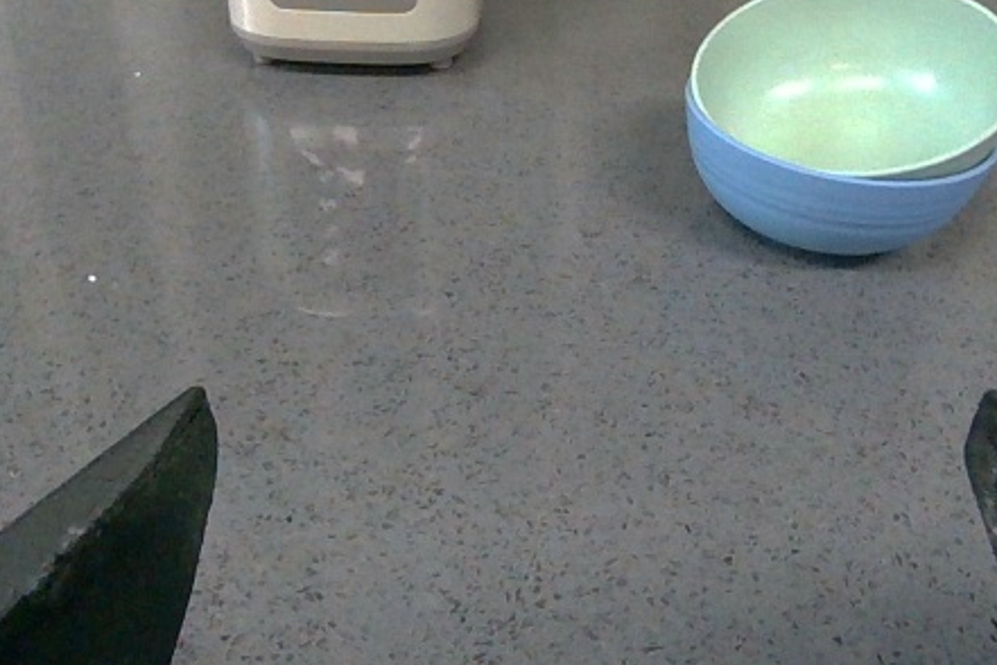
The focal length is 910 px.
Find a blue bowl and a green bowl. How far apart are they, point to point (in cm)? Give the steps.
Blue bowl: pixel (799, 206), depth: about 35.9 cm
Green bowl: pixel (869, 73), depth: about 43.8 cm
Gap across the image: about 9.0 cm
Depth gap = 43.8 - 35.9 = 7.9 cm
Distance = sqrt(gap across the image^2 + depth gap^2) = sqrt(9.0^2 + 7.9^2) = 12.0 cm
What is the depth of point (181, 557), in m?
0.090
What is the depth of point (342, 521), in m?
0.267
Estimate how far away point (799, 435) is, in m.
0.304
